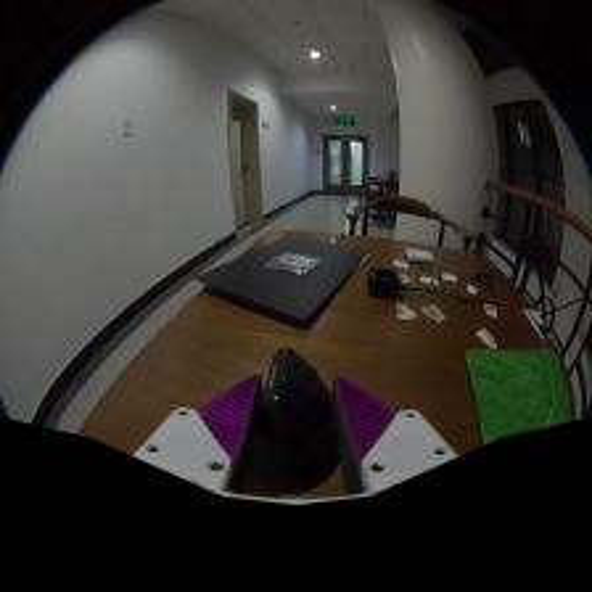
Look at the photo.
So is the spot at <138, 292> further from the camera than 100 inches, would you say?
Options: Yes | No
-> No
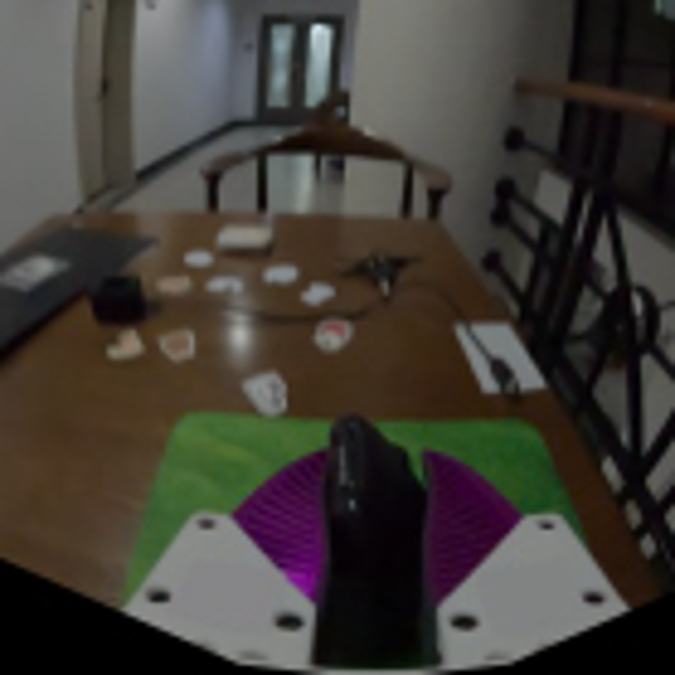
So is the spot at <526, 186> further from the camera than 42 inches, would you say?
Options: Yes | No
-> Yes
